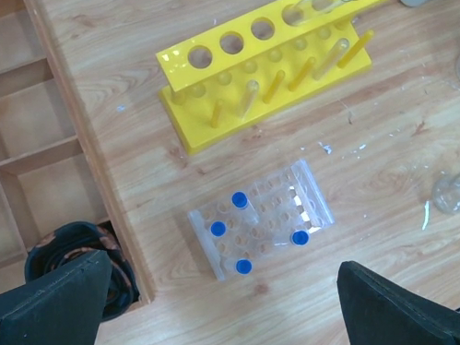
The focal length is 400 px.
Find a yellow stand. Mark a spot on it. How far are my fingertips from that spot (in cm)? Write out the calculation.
Where the fingertips would meet: pixel (221, 263), depth ≈ 14.9 cm
Yellow stand: pixel (195, 99), depth ≈ 42.6 cm
Forward = object depth - fingertip depth = 42.6 - 14.9 = 27.7 cm
Right of the fingertips ≈ -2.9 cm
Down from the fingertips ≈ -14.1 cm
Total distance = √(forward² + right² + down²) = √(27.7² + (-2.9)² + (-14.1)²) = 31.2 cm
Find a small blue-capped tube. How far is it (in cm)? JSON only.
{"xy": [299, 237], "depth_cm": 35.2}
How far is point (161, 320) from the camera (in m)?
0.415
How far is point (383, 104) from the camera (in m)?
0.460
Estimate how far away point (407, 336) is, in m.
0.091
